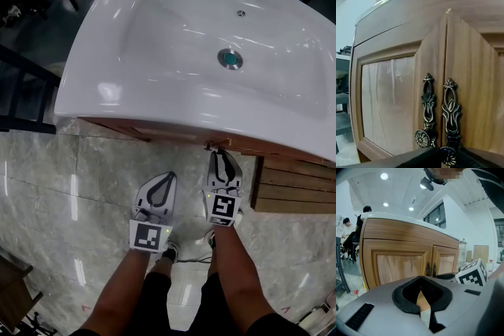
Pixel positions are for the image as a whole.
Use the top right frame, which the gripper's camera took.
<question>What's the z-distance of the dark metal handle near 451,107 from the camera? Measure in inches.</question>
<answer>Approximately 4.1 in.</answer>
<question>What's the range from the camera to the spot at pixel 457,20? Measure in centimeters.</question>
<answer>The spot at pixel 457,20 sits about 11.1 cm away.</answer>
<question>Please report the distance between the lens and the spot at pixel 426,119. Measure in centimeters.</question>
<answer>Estimated at 11.9 cm.</answer>
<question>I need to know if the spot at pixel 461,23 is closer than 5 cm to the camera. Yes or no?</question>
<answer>no</answer>
